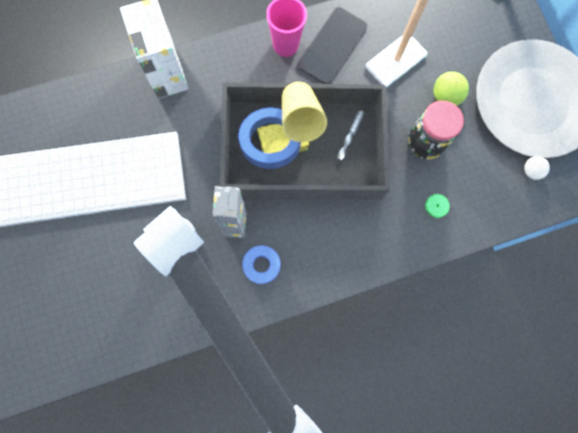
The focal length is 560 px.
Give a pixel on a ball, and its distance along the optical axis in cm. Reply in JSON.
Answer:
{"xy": [537, 168], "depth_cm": 103.2}

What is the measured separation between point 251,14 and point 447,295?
1.216 metres

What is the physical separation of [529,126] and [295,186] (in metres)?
0.493

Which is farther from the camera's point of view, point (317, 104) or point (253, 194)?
point (253, 194)

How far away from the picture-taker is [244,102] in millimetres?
1085

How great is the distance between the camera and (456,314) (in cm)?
183.5

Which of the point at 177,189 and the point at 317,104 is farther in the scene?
the point at 177,189

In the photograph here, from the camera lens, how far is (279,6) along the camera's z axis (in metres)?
1.029

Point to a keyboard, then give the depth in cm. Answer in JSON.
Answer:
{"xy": [82, 180], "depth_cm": 103.8}

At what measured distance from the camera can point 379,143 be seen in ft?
3.420

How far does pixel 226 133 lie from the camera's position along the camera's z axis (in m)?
1.006

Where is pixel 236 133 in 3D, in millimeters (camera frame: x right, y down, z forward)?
(-100, -160, 1073)

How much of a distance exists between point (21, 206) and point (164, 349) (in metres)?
0.368

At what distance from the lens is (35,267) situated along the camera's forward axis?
1019mm

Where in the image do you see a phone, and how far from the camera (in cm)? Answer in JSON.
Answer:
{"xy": [332, 45], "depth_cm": 110.6}

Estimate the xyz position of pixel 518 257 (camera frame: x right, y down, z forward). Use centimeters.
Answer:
(78.3, 14.1, 187.5)

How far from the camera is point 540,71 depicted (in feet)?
3.639

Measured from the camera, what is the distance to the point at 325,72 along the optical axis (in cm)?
109.5

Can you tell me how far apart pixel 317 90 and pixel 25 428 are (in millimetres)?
1430
